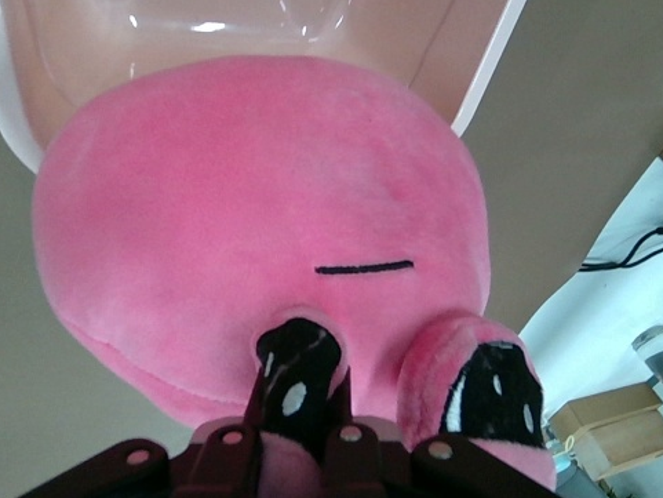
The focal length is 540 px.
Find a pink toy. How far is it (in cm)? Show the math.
Pixel: (230, 196)
Edges: (35, 224), (488, 261)
Size in the image = √((488 − 35)² + (261 − 224)²) = 455 px
Real size ≈ 15.0 cm
Distance = focal length × real size ÷ size in the image = 540 × 15.0 ÷ 455 = 17.8 cm
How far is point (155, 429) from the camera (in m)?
0.728
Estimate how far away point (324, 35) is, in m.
0.387
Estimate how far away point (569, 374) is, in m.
1.128
